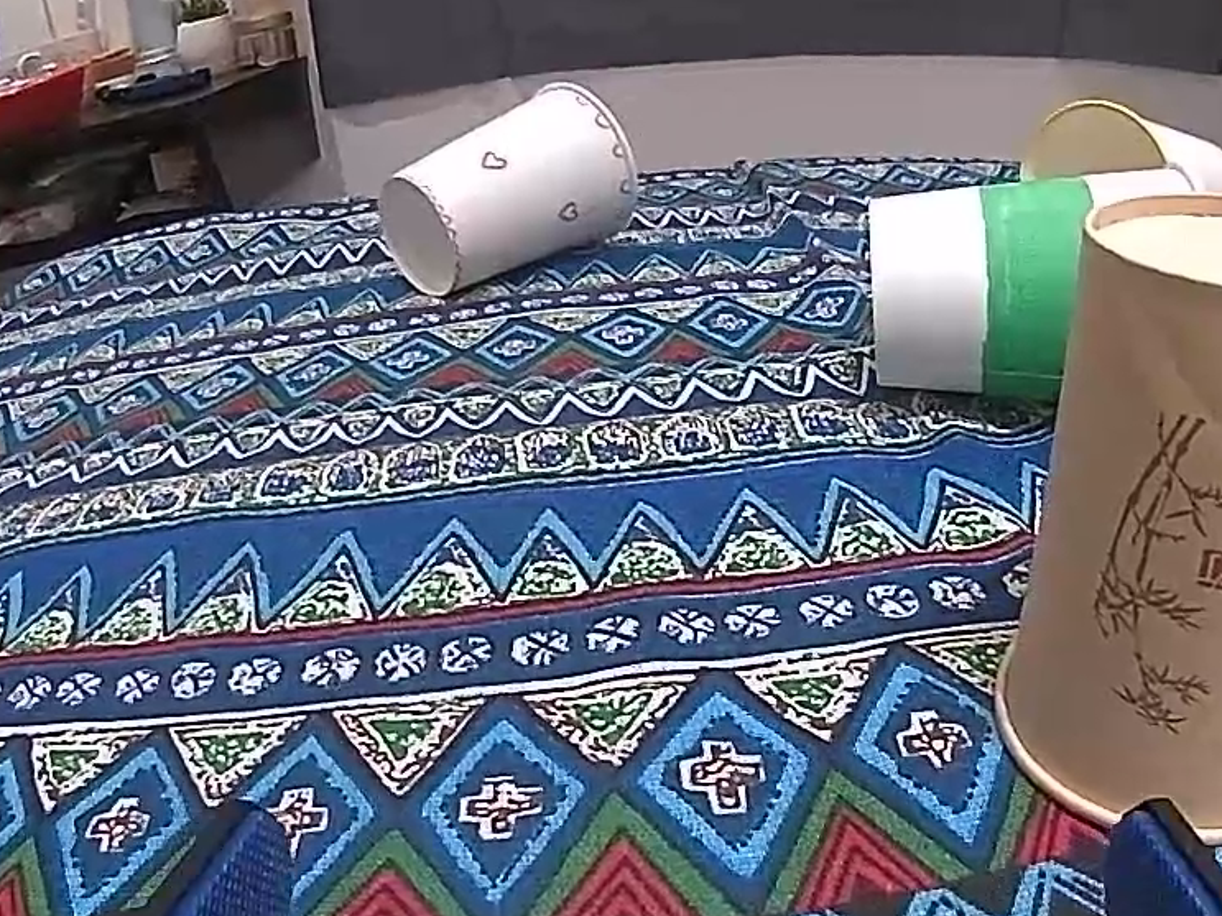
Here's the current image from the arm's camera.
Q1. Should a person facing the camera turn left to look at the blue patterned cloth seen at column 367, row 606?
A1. No.

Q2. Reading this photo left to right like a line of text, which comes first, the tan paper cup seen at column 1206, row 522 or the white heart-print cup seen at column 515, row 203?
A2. The white heart-print cup.

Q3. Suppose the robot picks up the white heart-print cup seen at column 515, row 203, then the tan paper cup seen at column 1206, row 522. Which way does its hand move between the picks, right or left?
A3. Right.

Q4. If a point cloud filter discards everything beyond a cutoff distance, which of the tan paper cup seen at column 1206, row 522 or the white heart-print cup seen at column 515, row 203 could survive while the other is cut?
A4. The tan paper cup.

